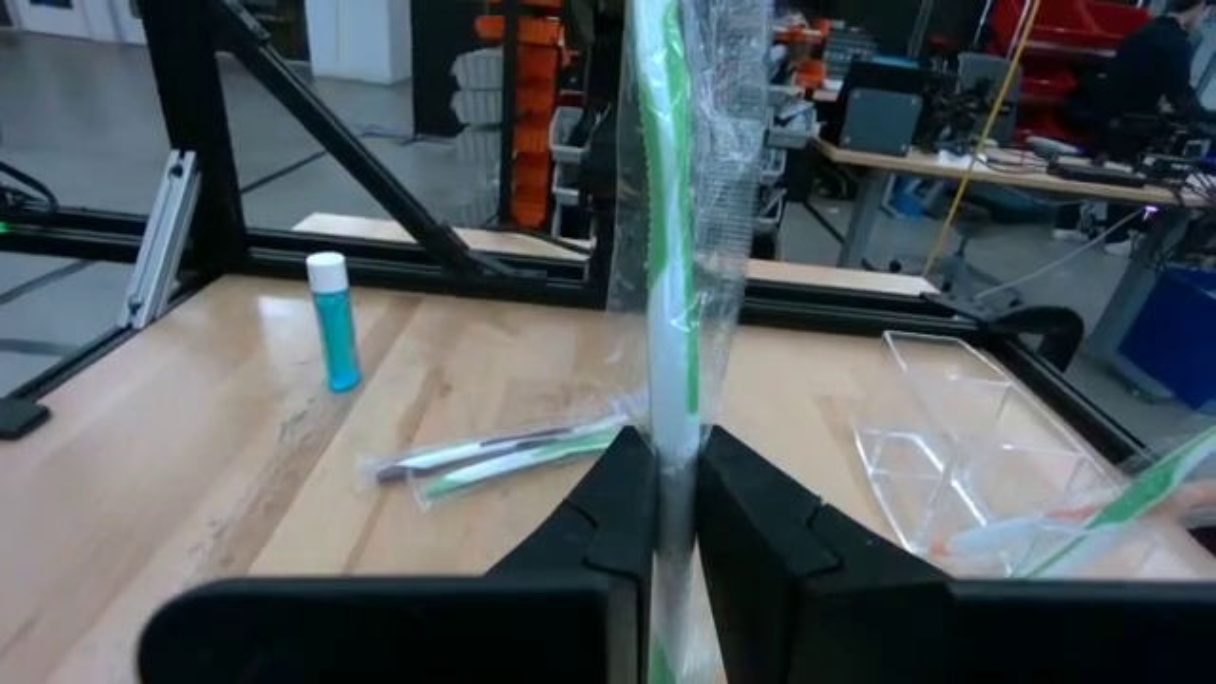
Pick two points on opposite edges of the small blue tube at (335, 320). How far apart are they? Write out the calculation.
Real size ≈ 9.4 cm
Edges: (323, 253), (349, 390)
Size in pixels = √((349 - 323)² + (390 - 253)²) = 139 px
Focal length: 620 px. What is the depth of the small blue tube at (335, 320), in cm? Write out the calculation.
Distance from the camera = focal length × real size / size in pixels = 620 × 9.4 / 139 = 41.9 cm
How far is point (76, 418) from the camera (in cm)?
36.2
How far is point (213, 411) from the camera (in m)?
0.38
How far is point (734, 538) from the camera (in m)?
0.08
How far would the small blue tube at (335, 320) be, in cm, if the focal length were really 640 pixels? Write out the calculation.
Distance from the camera = focal length × real size / size in pixels = 640 × 9.4 / 139 = 43.3 cm
